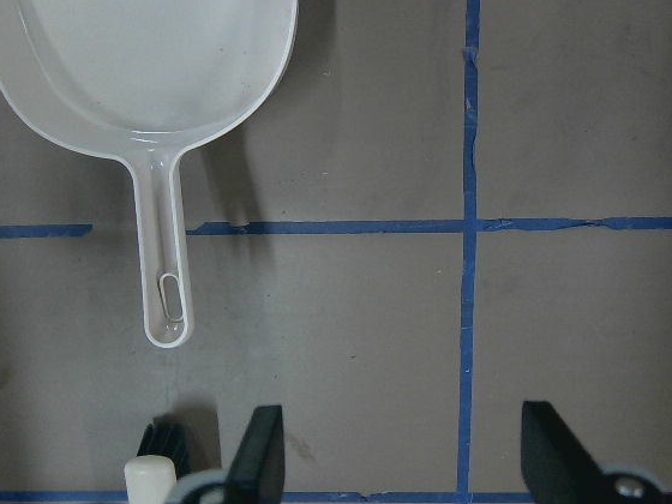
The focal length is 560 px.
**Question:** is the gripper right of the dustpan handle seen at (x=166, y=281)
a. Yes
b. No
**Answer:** a

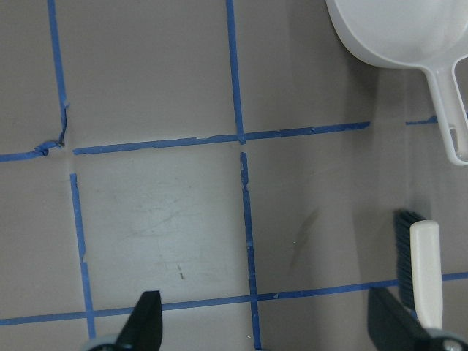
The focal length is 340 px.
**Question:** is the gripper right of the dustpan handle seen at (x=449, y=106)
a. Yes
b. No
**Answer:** b

